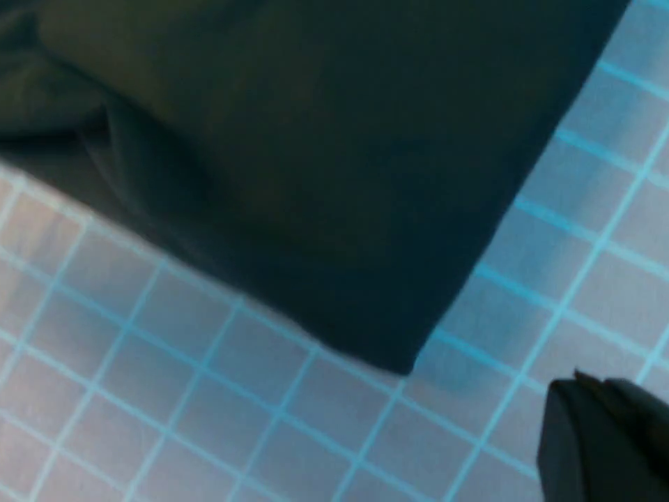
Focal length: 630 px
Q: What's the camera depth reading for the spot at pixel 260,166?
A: 12.9 in.
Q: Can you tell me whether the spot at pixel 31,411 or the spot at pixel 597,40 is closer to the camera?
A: The spot at pixel 597,40.
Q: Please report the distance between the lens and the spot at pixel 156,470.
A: 13.5 in.
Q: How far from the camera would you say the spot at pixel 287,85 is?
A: 13.0 in.
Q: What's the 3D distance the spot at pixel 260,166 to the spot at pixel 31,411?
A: 7.4 in.
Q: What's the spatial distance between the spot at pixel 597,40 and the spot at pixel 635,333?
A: 5.6 in.
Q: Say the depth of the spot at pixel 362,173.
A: 12.4 in.
